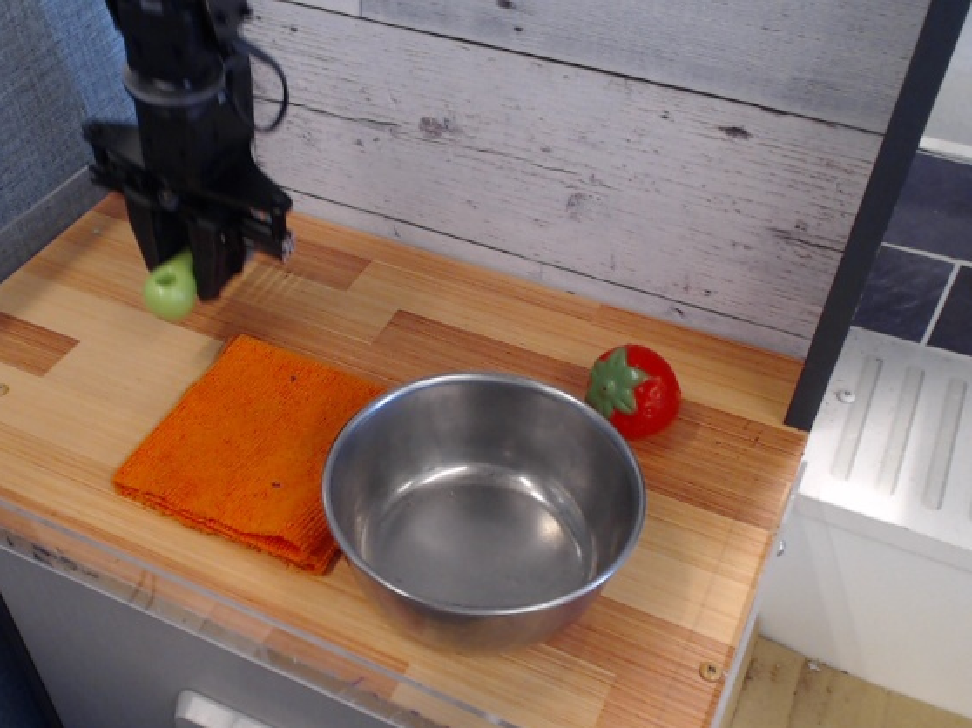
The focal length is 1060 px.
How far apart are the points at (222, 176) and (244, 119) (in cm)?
2.9
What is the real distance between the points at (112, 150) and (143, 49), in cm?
6.6
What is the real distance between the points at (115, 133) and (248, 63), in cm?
6.9
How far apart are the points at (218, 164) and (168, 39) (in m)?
0.066
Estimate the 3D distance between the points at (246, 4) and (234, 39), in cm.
1.7
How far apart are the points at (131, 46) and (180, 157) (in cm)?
4.9
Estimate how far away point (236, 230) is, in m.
0.461
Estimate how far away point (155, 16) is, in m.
0.389
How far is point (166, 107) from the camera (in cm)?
40.9
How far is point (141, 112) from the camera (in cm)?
42.7
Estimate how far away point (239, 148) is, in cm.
46.2
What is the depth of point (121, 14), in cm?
39.3
